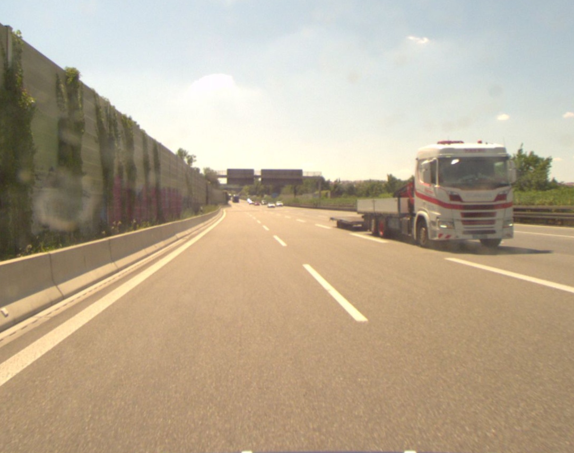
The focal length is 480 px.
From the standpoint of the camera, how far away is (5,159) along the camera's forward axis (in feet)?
32.2

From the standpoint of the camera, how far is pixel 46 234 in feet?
39.7

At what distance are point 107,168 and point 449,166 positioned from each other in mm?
12354

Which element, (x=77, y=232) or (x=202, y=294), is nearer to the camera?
(x=202, y=294)

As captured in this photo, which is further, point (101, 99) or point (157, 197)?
point (157, 197)

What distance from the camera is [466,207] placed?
17721 mm

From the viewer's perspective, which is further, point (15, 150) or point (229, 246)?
point (229, 246)

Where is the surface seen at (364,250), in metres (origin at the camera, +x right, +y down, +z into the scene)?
(2.61, 0.82, 17.38)

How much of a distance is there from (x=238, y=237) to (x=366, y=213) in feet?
20.9

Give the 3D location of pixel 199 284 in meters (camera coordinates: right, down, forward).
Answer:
(-1.95, 1.24, 10.31)

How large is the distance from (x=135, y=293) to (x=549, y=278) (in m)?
8.67

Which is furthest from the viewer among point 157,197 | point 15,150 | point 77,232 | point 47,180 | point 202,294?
point 157,197

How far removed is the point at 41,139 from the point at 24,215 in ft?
7.61

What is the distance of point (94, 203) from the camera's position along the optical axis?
16109 mm

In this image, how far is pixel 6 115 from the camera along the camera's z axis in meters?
9.67

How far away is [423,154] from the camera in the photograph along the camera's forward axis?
66.5ft

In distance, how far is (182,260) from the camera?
47.7 feet

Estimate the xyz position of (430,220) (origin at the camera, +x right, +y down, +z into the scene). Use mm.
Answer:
(4970, -225, 17650)

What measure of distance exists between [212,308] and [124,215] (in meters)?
13.8

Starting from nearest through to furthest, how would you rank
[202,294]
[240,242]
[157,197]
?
[202,294] → [240,242] → [157,197]

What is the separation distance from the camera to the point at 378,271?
12238 mm

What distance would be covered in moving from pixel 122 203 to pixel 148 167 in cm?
548

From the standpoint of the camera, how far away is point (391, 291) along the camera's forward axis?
31.0 feet
